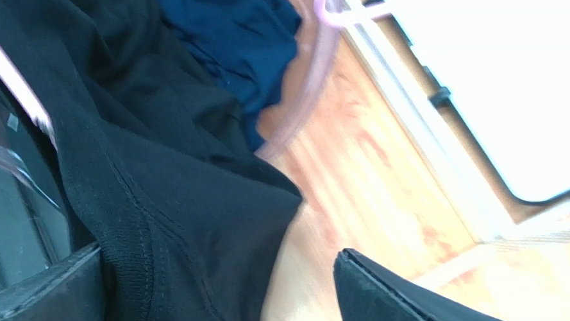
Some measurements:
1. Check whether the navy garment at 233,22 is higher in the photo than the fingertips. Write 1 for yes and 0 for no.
1
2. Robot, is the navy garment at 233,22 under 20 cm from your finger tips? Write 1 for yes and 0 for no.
0
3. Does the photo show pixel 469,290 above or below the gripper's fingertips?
below
